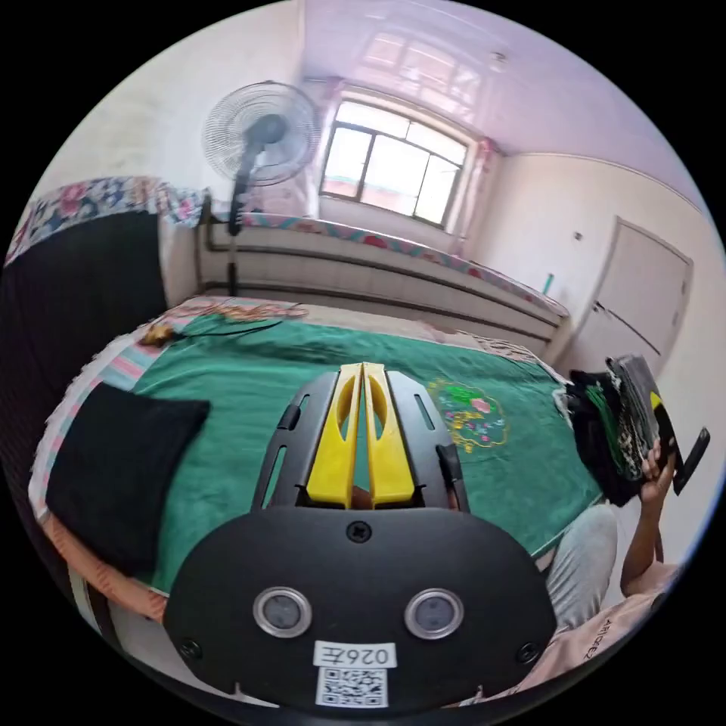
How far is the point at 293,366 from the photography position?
2.275 feet

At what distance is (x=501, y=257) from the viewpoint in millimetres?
3293

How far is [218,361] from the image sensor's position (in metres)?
0.609

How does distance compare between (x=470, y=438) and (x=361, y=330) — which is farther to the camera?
(x=361, y=330)

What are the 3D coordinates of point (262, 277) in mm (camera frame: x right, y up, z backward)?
(-796, 705, -1456)

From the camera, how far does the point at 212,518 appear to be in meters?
0.274

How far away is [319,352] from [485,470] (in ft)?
2.170

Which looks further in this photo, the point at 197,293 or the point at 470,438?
the point at 197,293

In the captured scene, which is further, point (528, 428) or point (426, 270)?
point (426, 270)

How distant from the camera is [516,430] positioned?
65.2 cm

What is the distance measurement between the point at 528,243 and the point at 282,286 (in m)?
4.023

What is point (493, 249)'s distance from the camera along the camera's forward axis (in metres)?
3.447

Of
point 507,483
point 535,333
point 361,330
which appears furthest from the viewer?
point 535,333

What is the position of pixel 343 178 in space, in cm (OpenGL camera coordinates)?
(-34.6, 317.7, -269.3)

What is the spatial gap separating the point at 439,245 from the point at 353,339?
405.0 cm

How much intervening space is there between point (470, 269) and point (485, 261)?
111.03 inches

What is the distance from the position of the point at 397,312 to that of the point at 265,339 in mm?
1349

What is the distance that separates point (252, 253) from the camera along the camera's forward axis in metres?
1.324

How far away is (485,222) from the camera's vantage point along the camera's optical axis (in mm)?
3559

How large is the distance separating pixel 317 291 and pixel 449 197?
3960mm

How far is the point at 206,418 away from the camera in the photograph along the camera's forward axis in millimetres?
438

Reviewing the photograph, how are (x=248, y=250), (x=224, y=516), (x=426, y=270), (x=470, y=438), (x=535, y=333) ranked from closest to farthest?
1. (x=224, y=516)
2. (x=470, y=438)
3. (x=248, y=250)
4. (x=426, y=270)
5. (x=535, y=333)

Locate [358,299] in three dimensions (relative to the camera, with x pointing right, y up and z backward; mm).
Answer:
(-46, 579, -1715)
